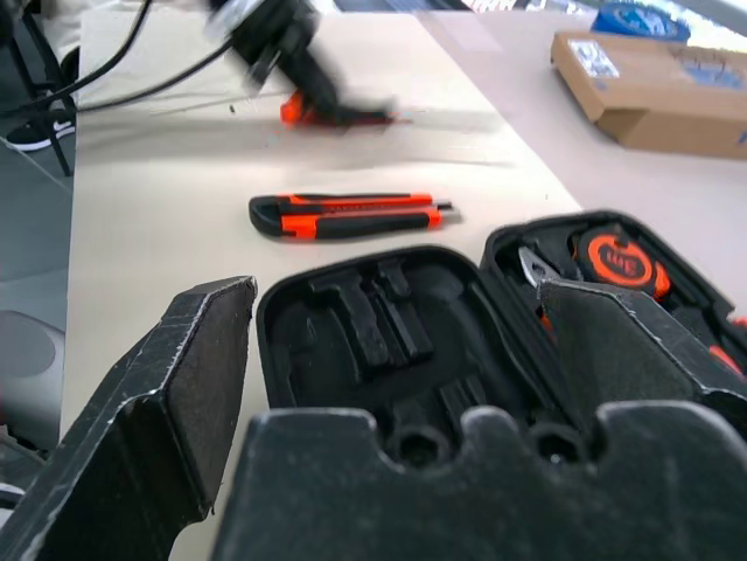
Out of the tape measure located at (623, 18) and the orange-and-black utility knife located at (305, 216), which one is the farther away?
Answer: the tape measure
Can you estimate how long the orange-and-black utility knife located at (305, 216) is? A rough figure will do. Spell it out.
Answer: one hundred forty-five millimetres
